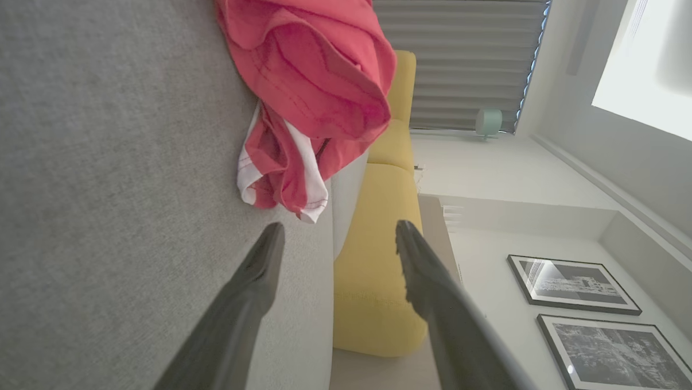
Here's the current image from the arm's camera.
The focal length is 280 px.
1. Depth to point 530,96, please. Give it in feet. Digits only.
11.6
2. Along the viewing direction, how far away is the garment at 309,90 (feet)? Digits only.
0.6
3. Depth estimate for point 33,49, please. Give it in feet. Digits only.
0.3
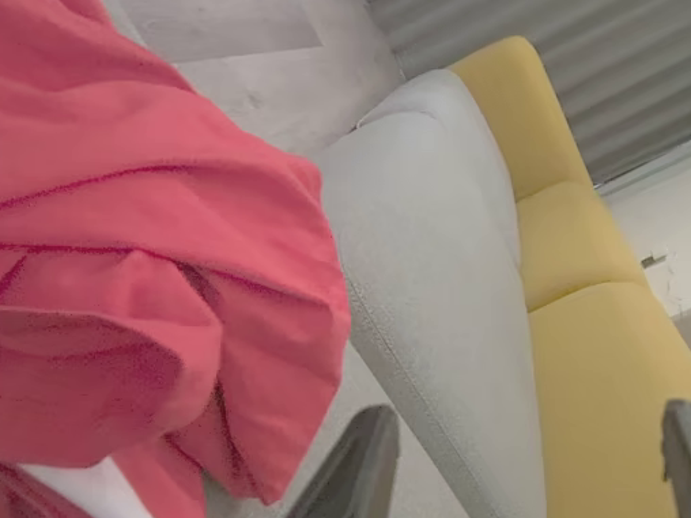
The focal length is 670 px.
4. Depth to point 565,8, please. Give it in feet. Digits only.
11.8
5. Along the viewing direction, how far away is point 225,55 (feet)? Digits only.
5.4
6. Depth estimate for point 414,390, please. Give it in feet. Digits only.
2.3
